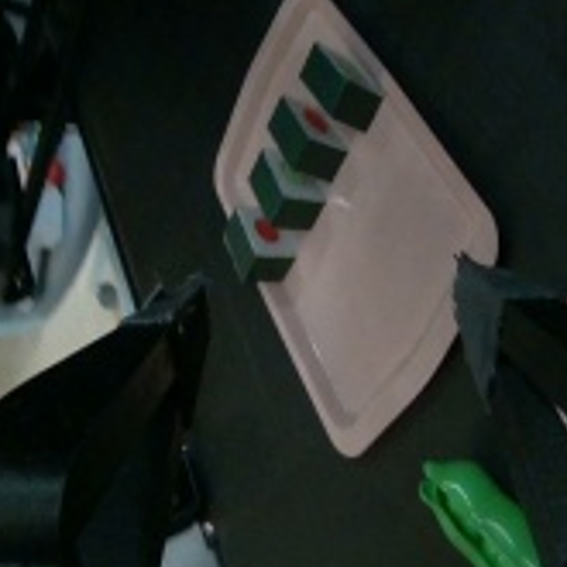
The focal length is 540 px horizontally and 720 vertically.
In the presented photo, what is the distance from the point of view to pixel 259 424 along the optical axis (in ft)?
1.366

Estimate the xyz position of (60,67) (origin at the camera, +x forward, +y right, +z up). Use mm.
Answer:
(790, -328, 239)

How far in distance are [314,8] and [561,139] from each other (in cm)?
19.4

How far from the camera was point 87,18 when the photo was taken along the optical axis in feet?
2.323

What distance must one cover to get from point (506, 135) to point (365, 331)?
123mm

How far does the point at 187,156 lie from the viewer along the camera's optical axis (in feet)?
1.662

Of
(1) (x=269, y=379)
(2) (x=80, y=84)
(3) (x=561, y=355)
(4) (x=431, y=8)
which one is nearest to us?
(3) (x=561, y=355)

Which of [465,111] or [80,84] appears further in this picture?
[80,84]

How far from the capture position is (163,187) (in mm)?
538

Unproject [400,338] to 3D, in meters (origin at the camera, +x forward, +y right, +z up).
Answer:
(0.317, 0.069, -0.024)

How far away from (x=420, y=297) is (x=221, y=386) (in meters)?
0.205

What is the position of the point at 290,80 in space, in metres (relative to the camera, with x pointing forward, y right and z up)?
(0.393, 0.005, 0.112)

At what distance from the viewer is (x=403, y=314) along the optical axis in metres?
0.315

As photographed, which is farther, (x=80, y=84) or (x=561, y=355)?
(x=80, y=84)

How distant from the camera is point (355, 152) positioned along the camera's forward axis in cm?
34.8

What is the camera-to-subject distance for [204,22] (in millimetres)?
494

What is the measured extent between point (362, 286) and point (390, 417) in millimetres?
64

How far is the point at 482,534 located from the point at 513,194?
126mm

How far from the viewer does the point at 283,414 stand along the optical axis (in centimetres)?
39.5

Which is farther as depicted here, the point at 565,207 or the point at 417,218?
the point at 417,218

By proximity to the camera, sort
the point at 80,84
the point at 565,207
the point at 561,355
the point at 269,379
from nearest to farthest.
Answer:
the point at 561,355 → the point at 565,207 → the point at 269,379 → the point at 80,84

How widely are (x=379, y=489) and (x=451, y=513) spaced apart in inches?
2.41

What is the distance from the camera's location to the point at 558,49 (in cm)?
25.1
